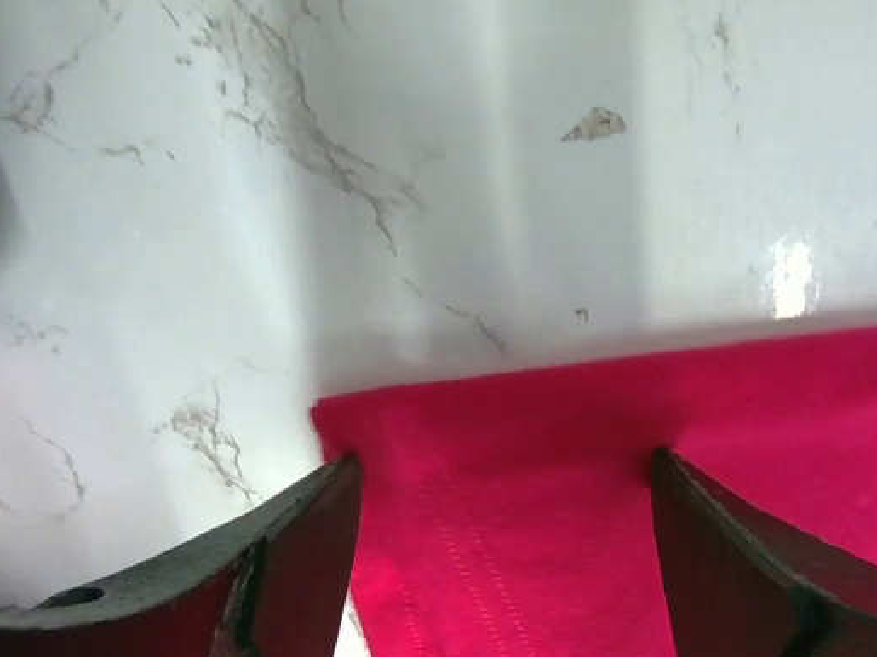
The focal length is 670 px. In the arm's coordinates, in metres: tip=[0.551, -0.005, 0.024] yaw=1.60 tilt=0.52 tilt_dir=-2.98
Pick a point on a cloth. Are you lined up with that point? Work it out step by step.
Cloth: pixel (506, 584)
Where the gripper would land: (503, 460)
Offset right in the image ≈ 0.001 m
Offset up in the image ≈ -0.036 m
Image right, in the arm's axes = (cos(yaw), sin(yaw)) = (cos(1.60), sin(1.60)) = (-0.029, 1.000)
Image up, in the arm's axes = (-sin(yaw), cos(yaw)) = (-1.000, -0.029)
Move = offset right × image right + offset up × image up = 0.001 × (-0.029, 1.000) + (-0.036) × (-1.000, -0.029) = (0.036, 0.002) m
New position = tip + move = (0.551, -0.005) + (0.036, 0.002) = (0.587, -0.003) m
Distance to move = √(0.036² + 0.002²) = 0.036 m
Lined up (within 0.02 m)? 0.036 ≥ 0.02, so no
